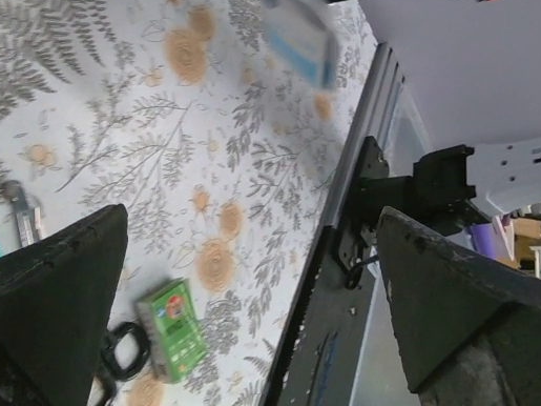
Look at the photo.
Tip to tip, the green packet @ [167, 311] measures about 61 millimeters.
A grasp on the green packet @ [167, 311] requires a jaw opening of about 35 millimeters.
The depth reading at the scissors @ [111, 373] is 275 millimeters.
